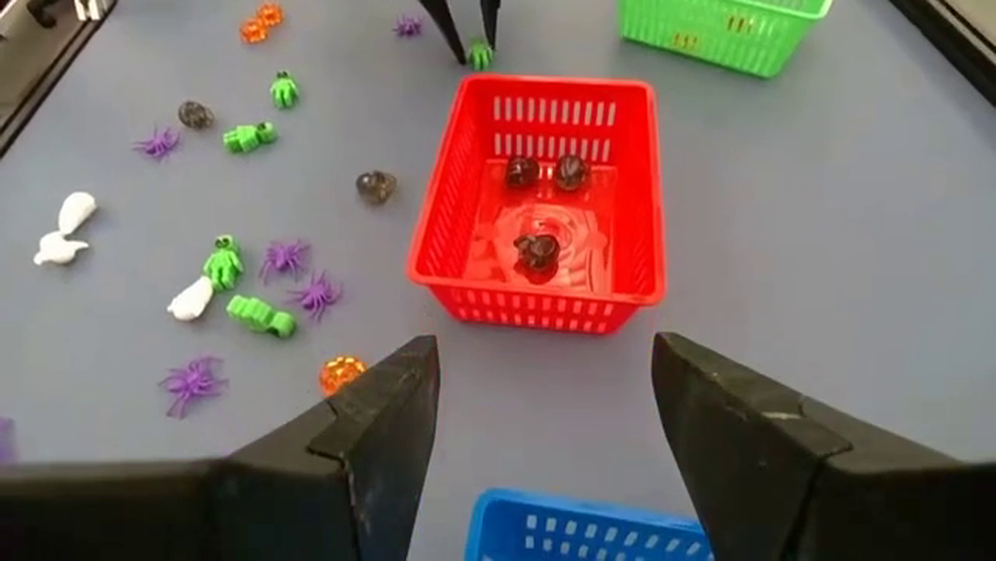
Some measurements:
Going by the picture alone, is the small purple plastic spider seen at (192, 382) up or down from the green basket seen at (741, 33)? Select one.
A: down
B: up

A

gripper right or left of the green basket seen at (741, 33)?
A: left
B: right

A

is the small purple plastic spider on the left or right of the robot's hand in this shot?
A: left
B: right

A

